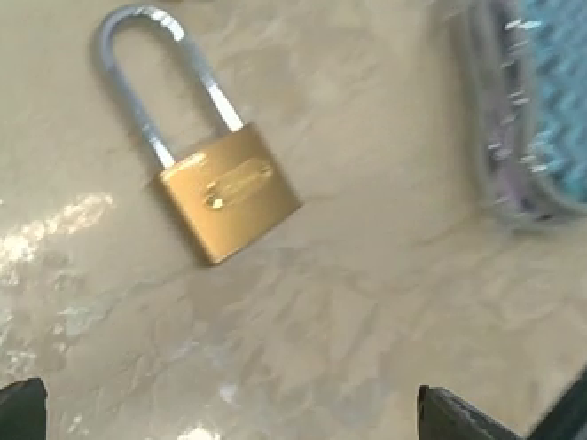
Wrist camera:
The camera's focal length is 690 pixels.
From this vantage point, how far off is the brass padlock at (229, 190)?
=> About 11.9 inches.
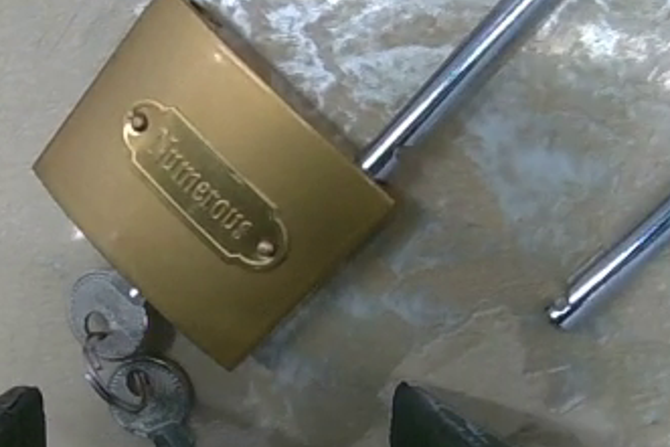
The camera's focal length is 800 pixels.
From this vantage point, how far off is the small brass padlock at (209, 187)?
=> About 5.6 inches.
